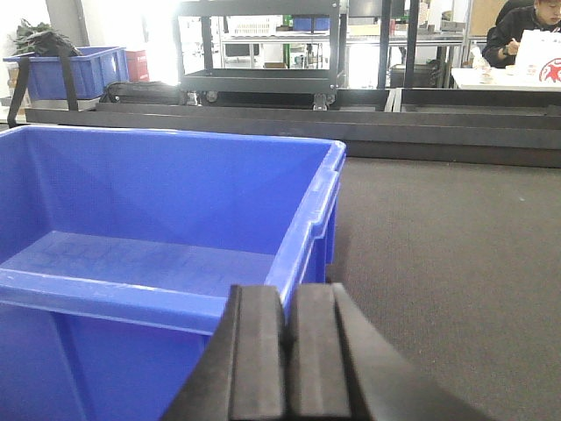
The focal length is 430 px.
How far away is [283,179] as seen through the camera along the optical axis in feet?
1.826

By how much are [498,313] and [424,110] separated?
1.261 meters

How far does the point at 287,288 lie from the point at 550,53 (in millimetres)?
2144

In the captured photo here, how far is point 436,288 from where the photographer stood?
524 mm

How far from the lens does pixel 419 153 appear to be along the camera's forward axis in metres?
0.937

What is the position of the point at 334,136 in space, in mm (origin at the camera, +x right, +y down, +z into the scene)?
(120, -132, 960)

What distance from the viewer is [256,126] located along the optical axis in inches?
39.65

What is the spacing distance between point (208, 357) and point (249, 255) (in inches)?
20.33

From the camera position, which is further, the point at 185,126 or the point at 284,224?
the point at 185,126

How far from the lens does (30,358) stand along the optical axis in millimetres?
308

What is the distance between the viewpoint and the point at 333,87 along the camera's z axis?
5.293 feet

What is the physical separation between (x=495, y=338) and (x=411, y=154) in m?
0.558

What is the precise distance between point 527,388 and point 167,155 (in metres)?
0.477

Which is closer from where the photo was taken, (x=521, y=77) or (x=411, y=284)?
(x=411, y=284)

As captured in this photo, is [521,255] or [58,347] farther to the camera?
[521,255]

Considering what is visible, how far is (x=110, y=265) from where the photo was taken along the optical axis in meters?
0.587

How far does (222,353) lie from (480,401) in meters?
0.368

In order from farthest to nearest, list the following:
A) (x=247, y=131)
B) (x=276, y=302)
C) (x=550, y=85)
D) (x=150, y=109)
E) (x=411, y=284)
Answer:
(x=550, y=85) → (x=150, y=109) → (x=247, y=131) → (x=411, y=284) → (x=276, y=302)

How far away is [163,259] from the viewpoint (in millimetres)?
597

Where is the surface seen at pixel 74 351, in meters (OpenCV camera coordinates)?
(-0.139, 0.105, 0.294)

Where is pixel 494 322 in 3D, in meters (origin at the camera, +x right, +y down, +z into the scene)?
(0.228, 0.135, 0.463)

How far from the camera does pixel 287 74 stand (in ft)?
5.822

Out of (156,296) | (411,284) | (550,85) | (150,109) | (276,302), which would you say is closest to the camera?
(276,302)
